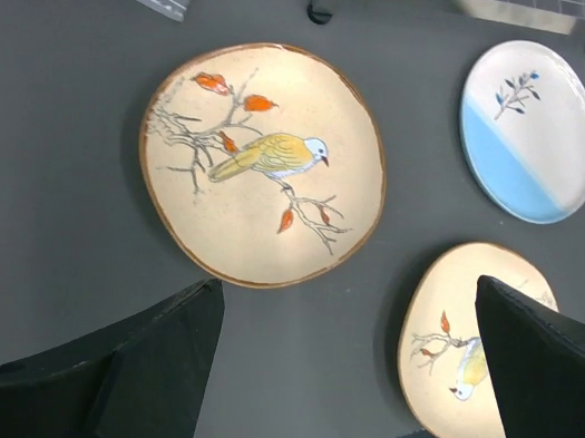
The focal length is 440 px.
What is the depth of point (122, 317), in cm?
32.3
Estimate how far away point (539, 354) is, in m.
0.097
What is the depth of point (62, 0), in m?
0.321
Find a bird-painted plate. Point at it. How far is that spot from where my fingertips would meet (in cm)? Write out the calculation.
Where the fingertips would meet: pixel (347, 286), depth ~ 14.9 cm
Bird-painted plate: pixel (263, 152), depth ~ 36.7 cm
Ahead = object depth - fingertip depth = 36.7 - 14.9 = 21.8 cm
Right of the fingertips ~ -6.9 cm
Down from the fingertips ~ -8.5 cm
Total distance = sqrt(ahead**2 + right**2 + down**2) = sqrt(21.8**2 + (-6.9)**2 + (-8.5)**2) = 24.4 cm
